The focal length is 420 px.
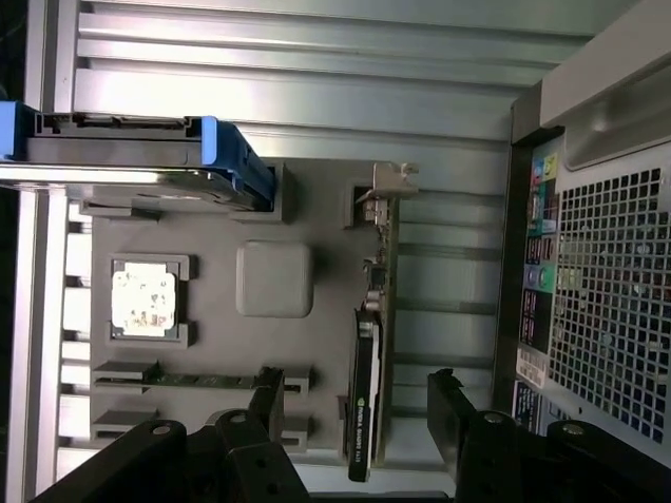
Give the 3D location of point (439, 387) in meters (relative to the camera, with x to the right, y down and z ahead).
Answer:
(0.033, 0.043, 0.131)

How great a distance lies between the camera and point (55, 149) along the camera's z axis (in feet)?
0.480

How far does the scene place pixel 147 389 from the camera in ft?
0.908

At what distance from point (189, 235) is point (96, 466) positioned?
0.229m

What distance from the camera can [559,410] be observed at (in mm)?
233

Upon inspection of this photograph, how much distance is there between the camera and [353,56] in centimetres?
30.0

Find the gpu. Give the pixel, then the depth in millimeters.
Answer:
(369, 346), 221 millimeters

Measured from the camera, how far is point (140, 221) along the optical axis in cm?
29.3

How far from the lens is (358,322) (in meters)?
0.229

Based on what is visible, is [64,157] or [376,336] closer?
[64,157]

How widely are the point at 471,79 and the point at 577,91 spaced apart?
103 millimetres

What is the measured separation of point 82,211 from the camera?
0.845ft

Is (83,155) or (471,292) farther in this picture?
(471,292)

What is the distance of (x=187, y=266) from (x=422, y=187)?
175 millimetres

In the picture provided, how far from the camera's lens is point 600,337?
201 millimetres

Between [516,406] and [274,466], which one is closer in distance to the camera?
[274,466]

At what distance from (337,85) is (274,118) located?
5.1cm

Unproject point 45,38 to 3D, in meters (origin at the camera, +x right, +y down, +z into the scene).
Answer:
(-0.213, -0.157, 0.303)
